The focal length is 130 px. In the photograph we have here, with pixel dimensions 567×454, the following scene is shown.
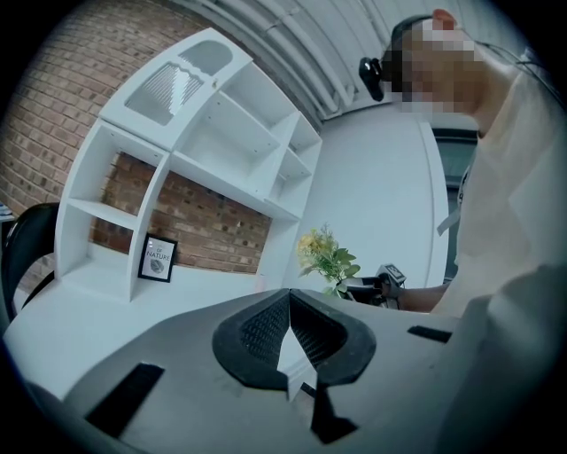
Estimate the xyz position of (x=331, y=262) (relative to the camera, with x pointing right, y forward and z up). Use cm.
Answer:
(11.1, 30.5, -8.4)

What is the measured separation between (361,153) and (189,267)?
1.50 m

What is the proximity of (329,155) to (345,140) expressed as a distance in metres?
0.23

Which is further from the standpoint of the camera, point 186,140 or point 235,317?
point 186,140

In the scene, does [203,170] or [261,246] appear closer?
[203,170]

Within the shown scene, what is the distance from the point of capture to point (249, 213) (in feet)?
2.85

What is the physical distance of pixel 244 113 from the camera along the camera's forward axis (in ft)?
1.48

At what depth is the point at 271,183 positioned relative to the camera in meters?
0.59

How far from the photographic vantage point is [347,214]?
3.072 ft

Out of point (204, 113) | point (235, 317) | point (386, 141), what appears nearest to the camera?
point (235, 317)

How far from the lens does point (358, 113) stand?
1116 millimetres

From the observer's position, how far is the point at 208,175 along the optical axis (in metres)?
0.42

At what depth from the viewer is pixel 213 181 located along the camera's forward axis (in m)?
0.48

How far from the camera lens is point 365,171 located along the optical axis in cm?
92.6

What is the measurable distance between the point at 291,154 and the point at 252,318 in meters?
0.75

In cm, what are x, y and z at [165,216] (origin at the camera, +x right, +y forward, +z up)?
(-58.1, 52.1, 4.8)

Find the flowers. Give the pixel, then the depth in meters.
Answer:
(326, 256), 0.310 meters

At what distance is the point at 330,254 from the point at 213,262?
2.268 feet
